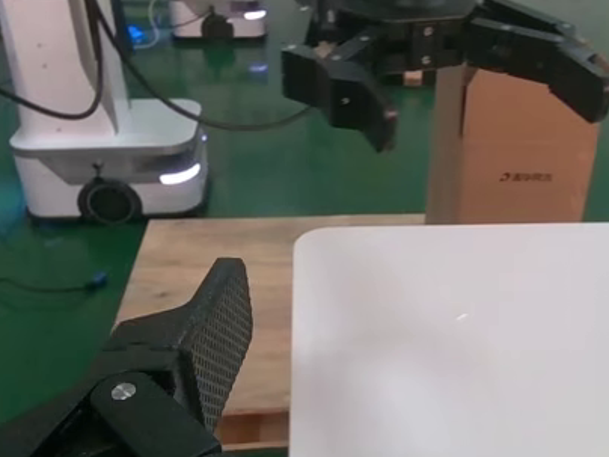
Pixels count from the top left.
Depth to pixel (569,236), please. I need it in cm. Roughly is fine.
roughly 82 cm
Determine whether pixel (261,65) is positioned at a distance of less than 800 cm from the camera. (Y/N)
Y
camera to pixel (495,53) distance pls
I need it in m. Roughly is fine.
roughly 0.32 m
